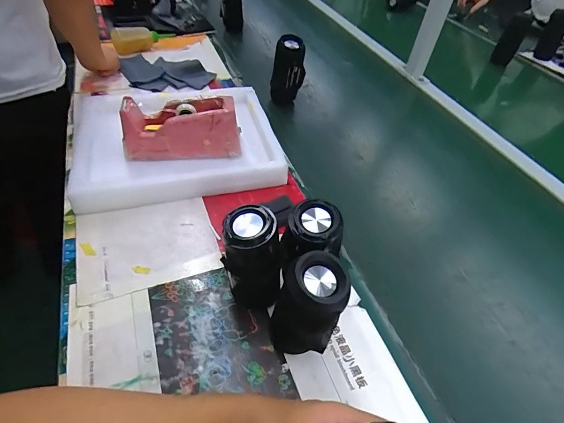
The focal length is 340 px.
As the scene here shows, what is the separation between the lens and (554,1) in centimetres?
145.5

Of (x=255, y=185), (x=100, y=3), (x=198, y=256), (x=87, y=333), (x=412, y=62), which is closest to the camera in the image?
(x=87, y=333)

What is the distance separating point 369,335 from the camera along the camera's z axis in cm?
44.4

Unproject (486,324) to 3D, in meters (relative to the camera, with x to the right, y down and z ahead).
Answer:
(0.289, 0.160, 0.477)

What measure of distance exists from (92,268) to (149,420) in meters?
0.255

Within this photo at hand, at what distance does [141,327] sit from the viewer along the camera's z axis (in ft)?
1.391

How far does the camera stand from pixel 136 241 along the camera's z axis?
518 mm

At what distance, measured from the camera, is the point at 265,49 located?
1093mm

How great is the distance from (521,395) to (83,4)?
90.8cm

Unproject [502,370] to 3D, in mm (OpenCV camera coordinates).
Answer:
(285, 205, 436)

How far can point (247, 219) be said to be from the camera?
36.9 centimetres

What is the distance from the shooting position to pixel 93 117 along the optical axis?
2.304 feet

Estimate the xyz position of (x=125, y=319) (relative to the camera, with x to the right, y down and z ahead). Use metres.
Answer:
(-0.198, 0.136, 0.427)

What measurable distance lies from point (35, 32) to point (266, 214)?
659 mm

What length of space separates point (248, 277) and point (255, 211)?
0.078 meters

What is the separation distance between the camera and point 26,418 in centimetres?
29.7

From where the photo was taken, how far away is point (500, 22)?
5.333ft

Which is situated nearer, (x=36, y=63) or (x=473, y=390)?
(x=473, y=390)

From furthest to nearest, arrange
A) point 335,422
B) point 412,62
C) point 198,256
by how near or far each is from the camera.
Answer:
point 412,62, point 198,256, point 335,422

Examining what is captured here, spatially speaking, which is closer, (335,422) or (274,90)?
(335,422)

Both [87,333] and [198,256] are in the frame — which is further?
[198,256]

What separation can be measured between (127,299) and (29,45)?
0.578 m

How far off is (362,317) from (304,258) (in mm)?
181
